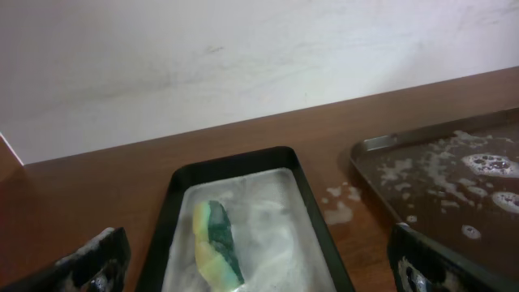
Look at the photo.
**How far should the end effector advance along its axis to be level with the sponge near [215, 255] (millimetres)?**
About 102 millimetres along the axis.

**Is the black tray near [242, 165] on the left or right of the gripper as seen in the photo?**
Left, that's it.

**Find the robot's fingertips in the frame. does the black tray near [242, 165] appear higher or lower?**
The black tray near [242, 165] is higher in the frame.

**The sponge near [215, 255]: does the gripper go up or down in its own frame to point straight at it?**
The gripper should go down.

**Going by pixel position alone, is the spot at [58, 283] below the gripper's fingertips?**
Yes.

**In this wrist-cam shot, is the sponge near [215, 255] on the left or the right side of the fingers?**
Left, I think.

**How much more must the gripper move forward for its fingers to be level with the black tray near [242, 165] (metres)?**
Still 0.293 metres.

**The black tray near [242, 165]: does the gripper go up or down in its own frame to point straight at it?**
It's down.

